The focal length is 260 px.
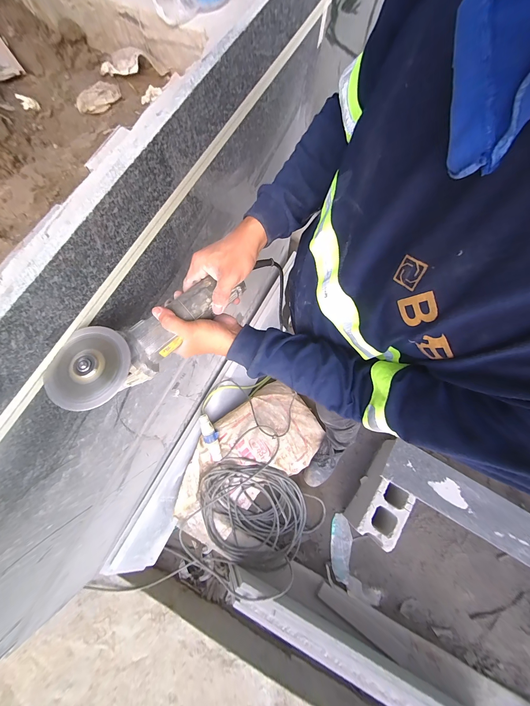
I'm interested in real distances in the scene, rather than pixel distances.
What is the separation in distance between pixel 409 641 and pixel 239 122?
1.781m

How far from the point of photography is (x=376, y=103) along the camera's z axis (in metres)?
0.219

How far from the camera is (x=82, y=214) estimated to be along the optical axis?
0.932 ft

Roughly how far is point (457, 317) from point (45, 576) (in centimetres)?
92.7

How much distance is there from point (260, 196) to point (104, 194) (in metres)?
0.189

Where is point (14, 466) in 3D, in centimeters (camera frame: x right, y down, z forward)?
(-34.4, 15.6, 35.6)

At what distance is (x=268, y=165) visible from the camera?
0.657 meters

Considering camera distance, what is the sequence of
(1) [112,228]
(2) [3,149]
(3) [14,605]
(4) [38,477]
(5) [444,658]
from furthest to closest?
(5) [444,658], (2) [3,149], (3) [14,605], (4) [38,477], (1) [112,228]

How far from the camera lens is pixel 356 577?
3.724 feet

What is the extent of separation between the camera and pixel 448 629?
109.5 centimetres

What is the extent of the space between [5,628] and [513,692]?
5.746 feet

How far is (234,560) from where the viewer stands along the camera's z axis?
1.121 m

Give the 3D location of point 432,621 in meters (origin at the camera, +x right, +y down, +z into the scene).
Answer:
(0.716, 1.147, 1.110)

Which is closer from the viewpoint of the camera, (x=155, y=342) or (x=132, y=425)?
(x=155, y=342)

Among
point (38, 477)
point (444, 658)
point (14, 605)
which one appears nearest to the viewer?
point (38, 477)

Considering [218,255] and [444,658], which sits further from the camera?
[444,658]

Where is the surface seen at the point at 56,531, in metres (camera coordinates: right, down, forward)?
(-0.437, 0.373, 0.543)

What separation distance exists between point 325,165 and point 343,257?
161mm

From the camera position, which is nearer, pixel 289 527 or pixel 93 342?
pixel 93 342

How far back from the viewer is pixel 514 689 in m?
1.011

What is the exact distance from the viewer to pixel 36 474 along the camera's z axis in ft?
1.323

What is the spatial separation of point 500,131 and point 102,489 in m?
0.870

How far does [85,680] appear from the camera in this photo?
43.36 inches
